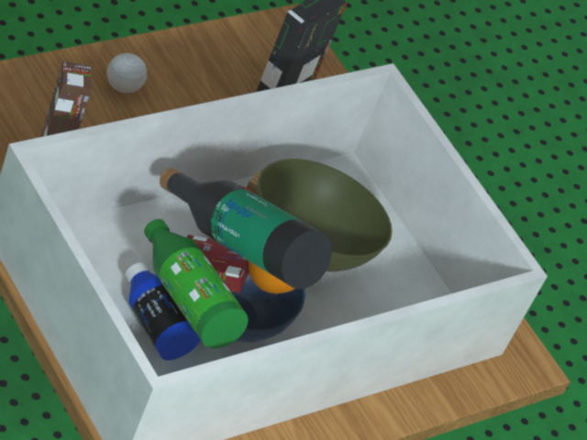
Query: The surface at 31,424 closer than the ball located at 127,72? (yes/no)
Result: No.
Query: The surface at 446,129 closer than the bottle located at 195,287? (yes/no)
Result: No.
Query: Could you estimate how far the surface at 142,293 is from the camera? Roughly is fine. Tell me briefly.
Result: Approximately 2.8 meters.
